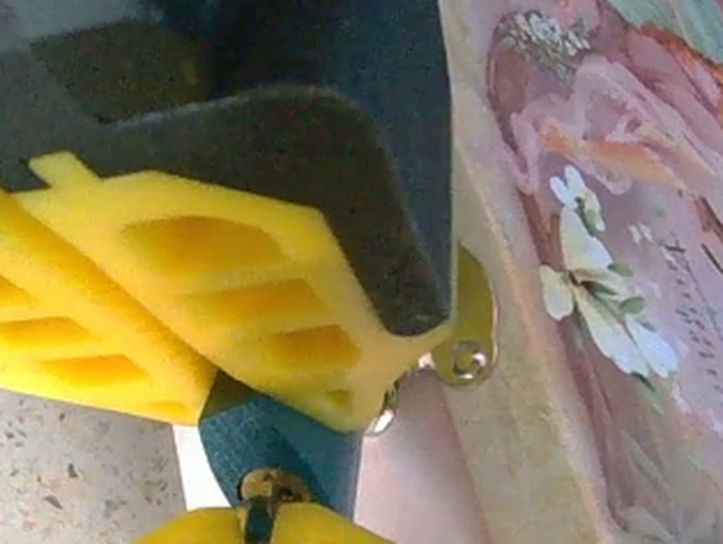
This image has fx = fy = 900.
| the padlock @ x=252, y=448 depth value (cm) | 9.8 |
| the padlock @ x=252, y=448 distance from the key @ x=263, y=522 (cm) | 1.2 |
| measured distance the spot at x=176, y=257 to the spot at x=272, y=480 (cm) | 3.8 |
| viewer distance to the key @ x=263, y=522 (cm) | 8.8 |
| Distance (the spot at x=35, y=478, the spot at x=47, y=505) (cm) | 0.6 |
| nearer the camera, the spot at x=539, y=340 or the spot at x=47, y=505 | spot at x=539, y=340 |
